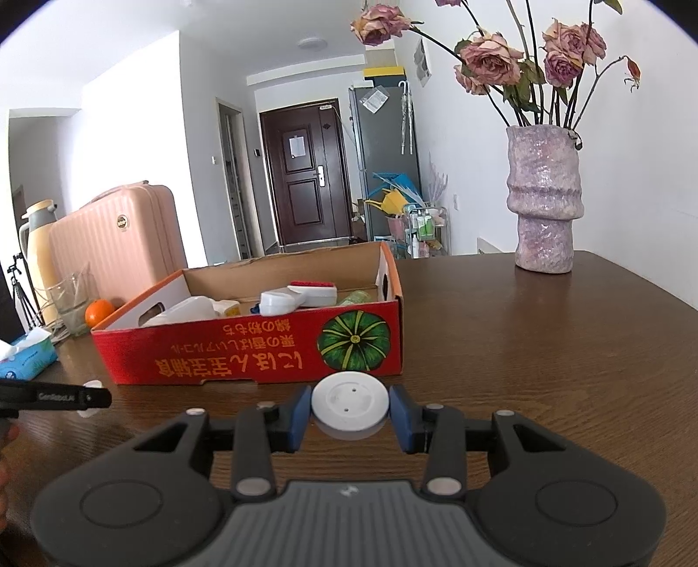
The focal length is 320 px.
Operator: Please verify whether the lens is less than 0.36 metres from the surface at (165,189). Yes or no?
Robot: No.
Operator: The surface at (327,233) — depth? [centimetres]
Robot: The range from the camera to the surface at (327,233) is 477.3 centimetres.
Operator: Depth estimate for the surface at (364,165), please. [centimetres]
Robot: The depth of the surface at (364,165) is 278.4 centimetres.
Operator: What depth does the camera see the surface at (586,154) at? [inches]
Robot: The surface at (586,154) lies at roughly 19.8 inches from the camera.
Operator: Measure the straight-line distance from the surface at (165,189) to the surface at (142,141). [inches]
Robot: The distance separating the surface at (165,189) and the surface at (142,141) is roughly 103.7 inches.
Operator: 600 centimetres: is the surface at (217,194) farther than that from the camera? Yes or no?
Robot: No.
